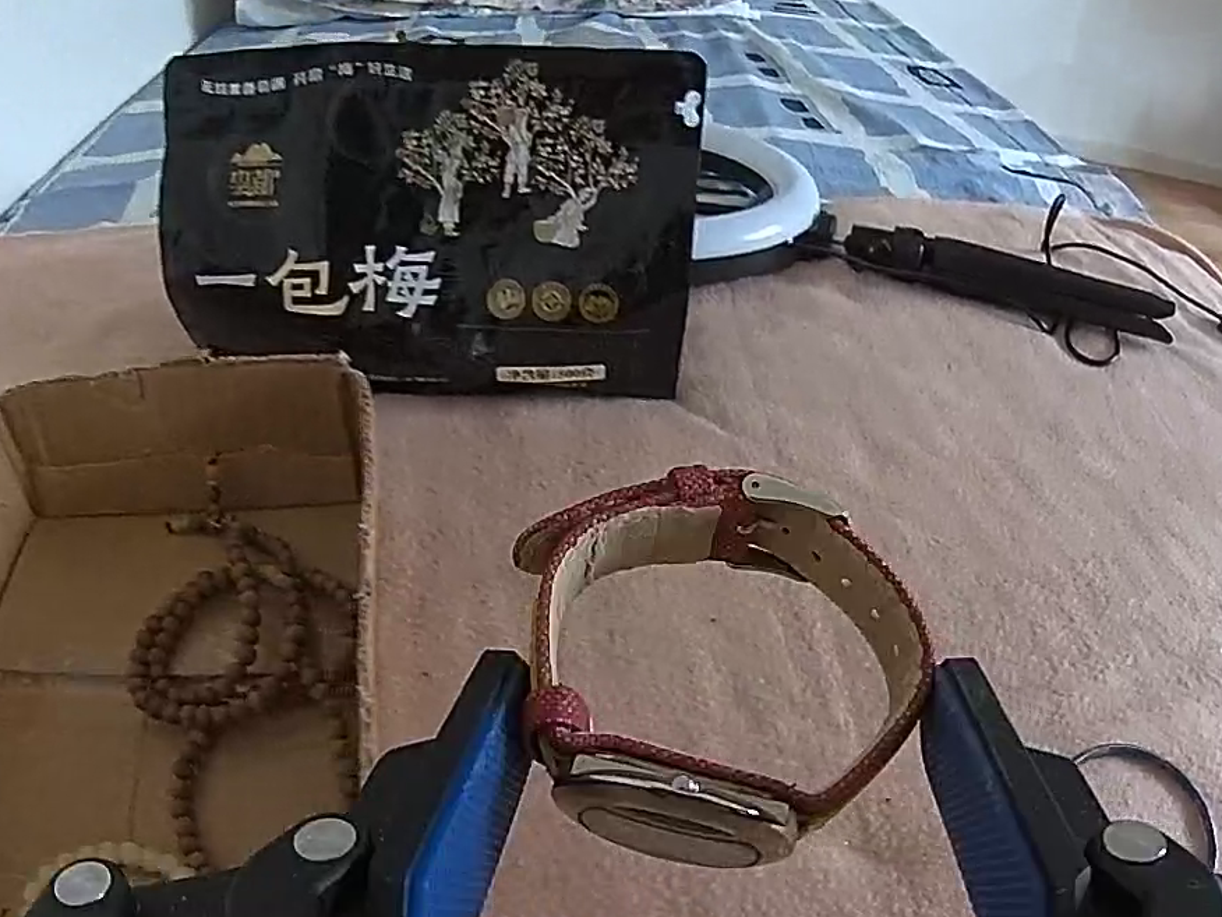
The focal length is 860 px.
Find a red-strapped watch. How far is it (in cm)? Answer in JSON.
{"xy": [667, 804], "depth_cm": 10.4}
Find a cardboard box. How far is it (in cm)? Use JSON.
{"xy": [9, 596], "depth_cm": 23.8}
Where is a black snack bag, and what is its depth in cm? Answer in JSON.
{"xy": [474, 218], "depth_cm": 33.6}
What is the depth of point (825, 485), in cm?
35.7
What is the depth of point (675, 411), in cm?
38.2
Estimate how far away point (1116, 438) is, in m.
0.413
